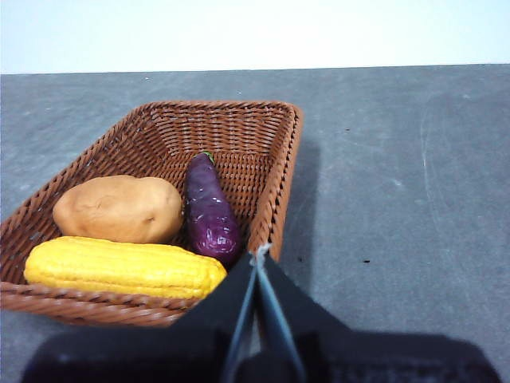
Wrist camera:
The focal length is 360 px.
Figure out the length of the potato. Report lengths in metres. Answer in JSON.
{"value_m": 0.089}
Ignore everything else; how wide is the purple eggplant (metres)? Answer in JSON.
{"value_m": 0.033}
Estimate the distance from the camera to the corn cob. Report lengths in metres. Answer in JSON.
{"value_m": 0.225}
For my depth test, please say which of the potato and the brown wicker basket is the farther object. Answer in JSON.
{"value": "brown wicker basket"}
